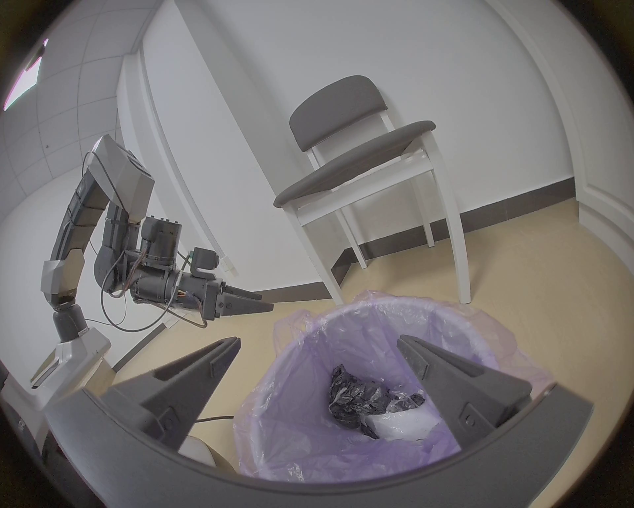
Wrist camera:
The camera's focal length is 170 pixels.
Operator: From this vantage point, how far off is point [442, 325] in mm?
Robot: 132 mm
Operator: Please identify which of point [295, 263] and point [421, 324] is nearest the camera.
Robot: point [421, 324]
Operator: Depth-wise, which is further back, point [335, 320] or point [264, 352]?
Robot: point [264, 352]
Operator: i need the depth for point [424, 219]
In mm, please.
Robot: 617 mm
Operator: How much is the distance from point [421, 324] to point [424, 219] in mm?
Robot: 607 mm
Operator: What's the z-distance of point [291, 365] from the camera in mm?
Robot: 191 mm
